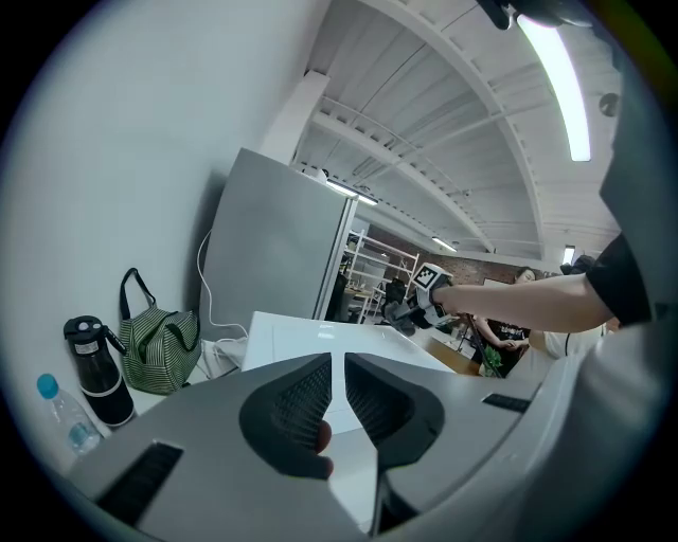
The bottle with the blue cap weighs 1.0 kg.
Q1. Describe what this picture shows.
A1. A fisheye view past a gripper's dark fingers shows a white surface, a tall grey cabinet, a bag and bottles by a wall, and people on the right in a large room.

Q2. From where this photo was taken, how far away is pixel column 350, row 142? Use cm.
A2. ~163.7cm.

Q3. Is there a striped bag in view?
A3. Yes, there is.

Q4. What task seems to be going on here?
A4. Someone seems to be working with a hand-held gripper over a white surface, though the exact task isn't clear.

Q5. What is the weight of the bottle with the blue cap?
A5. 1.0 kg

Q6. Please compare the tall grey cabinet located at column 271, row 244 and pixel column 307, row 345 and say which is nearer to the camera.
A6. Pixel column 307, row 345.

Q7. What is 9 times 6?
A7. 54

